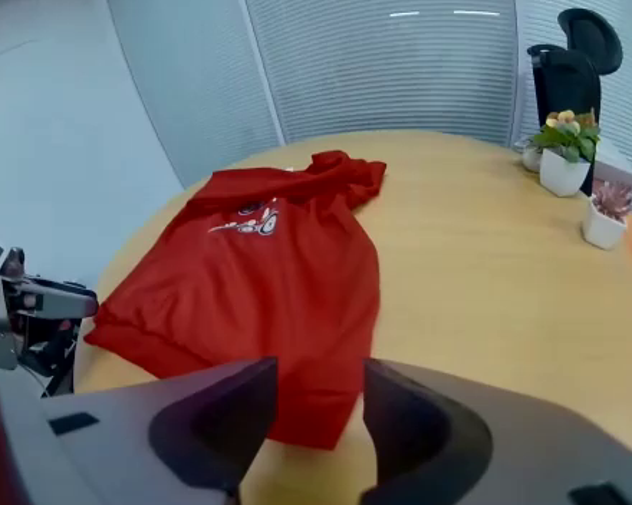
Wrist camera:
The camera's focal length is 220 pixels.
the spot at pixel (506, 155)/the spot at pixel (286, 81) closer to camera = The spot at pixel (506, 155)
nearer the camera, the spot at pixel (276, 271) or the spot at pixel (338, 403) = The spot at pixel (338, 403)
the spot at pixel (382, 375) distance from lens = 8.0 centimeters
